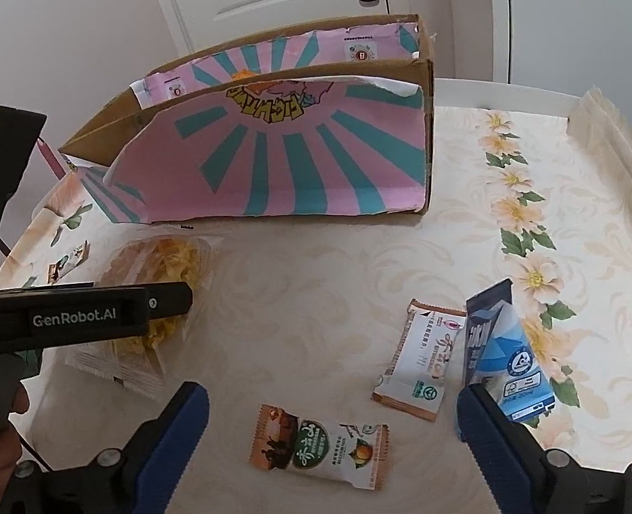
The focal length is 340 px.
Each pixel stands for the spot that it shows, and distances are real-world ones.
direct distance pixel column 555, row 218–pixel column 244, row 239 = 20.9 cm
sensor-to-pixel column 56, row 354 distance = 19.4 cm
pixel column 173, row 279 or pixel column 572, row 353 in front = pixel column 572, row 353
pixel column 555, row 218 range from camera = 18.1 cm
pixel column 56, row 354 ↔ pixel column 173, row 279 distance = 13.1 cm
